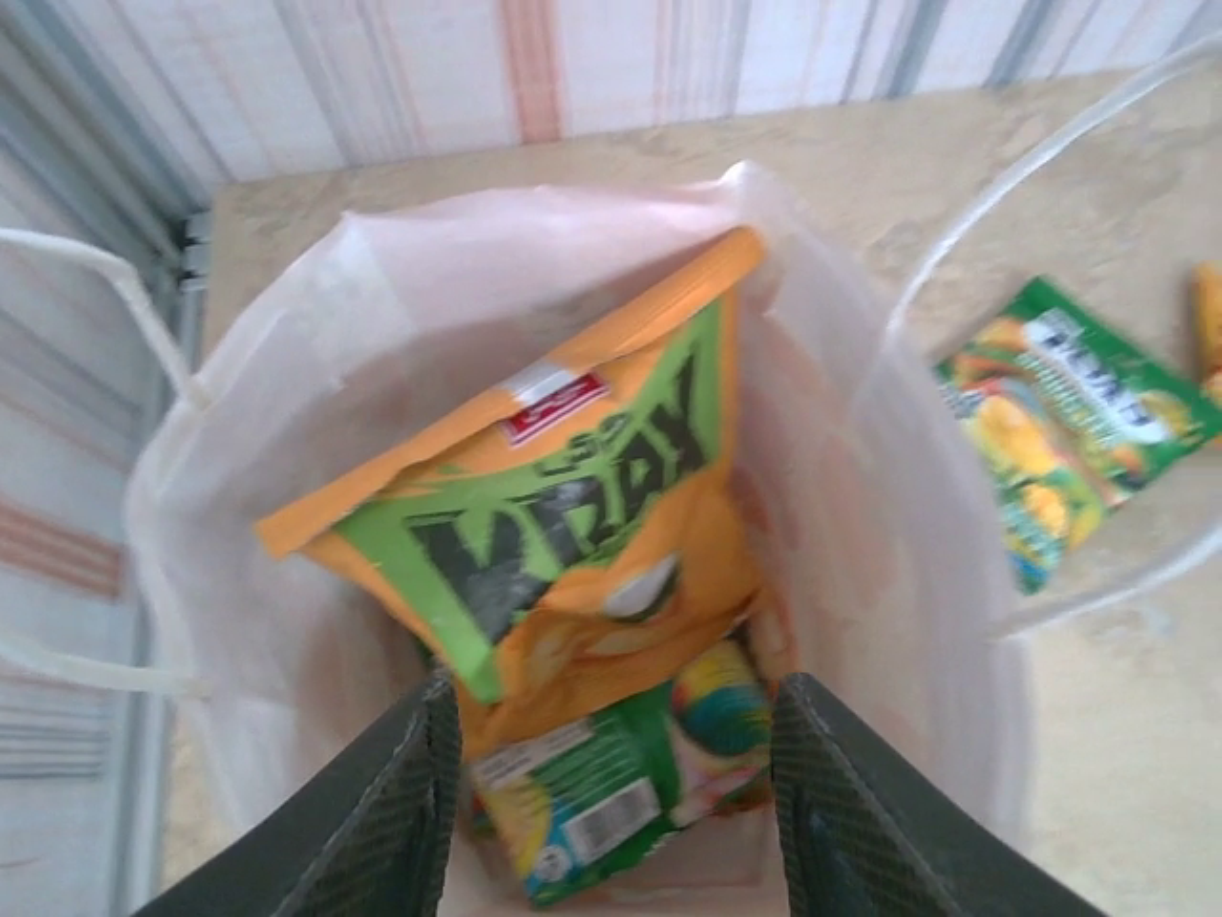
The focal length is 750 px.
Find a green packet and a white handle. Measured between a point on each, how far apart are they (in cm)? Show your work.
Green packet: pixel (1075, 419), depth ≈ 41.9 cm
White handle: pixel (1194, 553), depth ≈ 41.5 cm
Difference in the image plane ≈ 9.9 cm
Depth difference = 41.9 − 41.5 = 0.4 cm
Straight-line distance = √(difference in the image plane² + depth difference²) = √(9.9² + 0.4²) = 9.9 cm
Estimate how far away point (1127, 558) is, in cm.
41.7
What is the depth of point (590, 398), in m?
0.20
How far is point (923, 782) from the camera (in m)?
0.07
